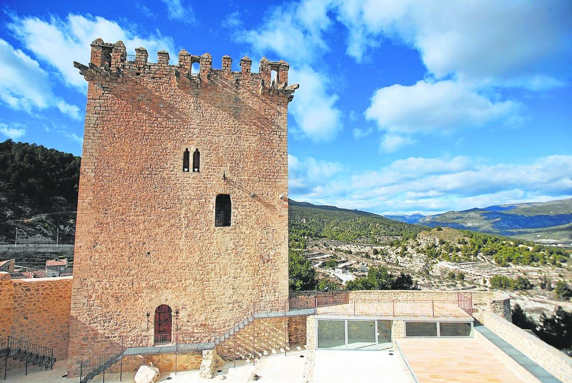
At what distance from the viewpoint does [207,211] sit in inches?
400

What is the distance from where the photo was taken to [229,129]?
34.8 ft

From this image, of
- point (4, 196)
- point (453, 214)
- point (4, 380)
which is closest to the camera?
point (4, 380)

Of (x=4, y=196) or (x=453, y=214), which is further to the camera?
(x=453, y=214)

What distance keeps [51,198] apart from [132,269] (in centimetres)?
3076

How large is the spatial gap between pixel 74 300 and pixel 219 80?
8.62 metres

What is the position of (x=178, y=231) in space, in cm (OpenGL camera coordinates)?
(-363, -133, -993)

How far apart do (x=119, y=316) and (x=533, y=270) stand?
20.1 m

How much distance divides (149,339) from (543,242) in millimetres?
12092

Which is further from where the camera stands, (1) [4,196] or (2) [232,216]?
(1) [4,196]

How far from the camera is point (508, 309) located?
1128 centimetres

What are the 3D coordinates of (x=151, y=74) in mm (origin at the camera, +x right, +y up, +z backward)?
(-4641, 4054, -10219)

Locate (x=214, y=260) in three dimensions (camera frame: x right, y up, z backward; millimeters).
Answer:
(-2426, -2333, -9984)

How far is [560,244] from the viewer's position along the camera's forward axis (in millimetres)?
7797

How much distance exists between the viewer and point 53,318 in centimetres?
1000

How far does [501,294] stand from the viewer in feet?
38.8

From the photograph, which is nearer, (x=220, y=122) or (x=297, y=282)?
(x=220, y=122)

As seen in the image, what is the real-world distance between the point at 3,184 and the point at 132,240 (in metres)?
31.0

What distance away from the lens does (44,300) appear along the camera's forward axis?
9.95 metres

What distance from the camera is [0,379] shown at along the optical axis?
9000 mm

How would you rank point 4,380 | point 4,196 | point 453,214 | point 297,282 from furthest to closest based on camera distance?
1. point 453,214
2. point 4,196
3. point 297,282
4. point 4,380

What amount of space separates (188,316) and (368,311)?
241 inches

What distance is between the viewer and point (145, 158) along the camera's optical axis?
1001 cm
